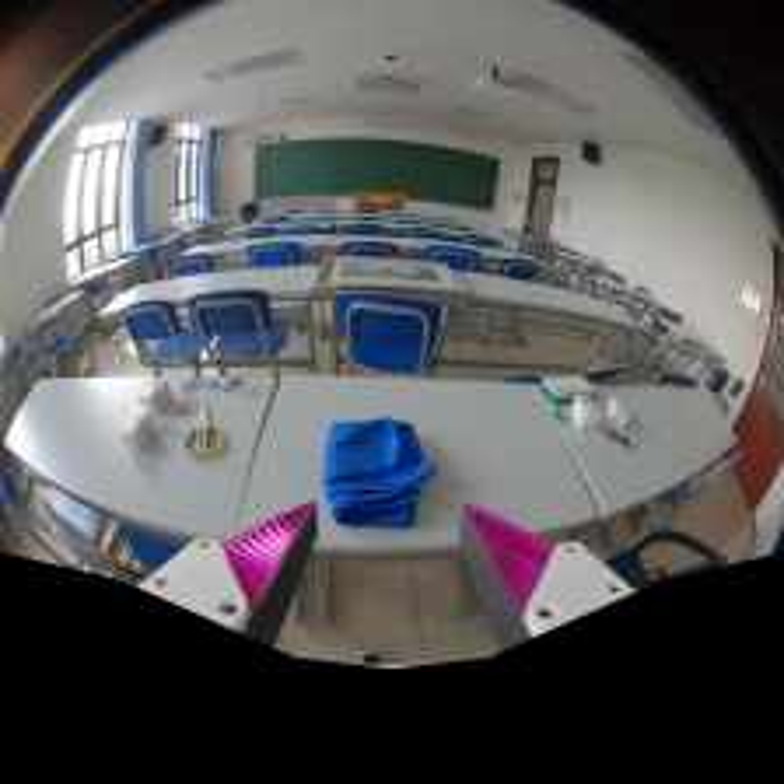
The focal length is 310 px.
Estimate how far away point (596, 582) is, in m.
0.065
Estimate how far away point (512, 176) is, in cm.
558.2
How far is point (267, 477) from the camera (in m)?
0.450
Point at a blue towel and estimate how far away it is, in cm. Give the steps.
Pixel: (372, 470)
Opposite edges: (327, 467), (428, 475)
Size in the image = sqrt((428 - 327)^2 + (475 - 467)^2) = 101 px
Physical size ≈ 15.0 cm
Depth = focal length * physical size / size in the image = 310 * 15.0 / 101 = 46.0 cm
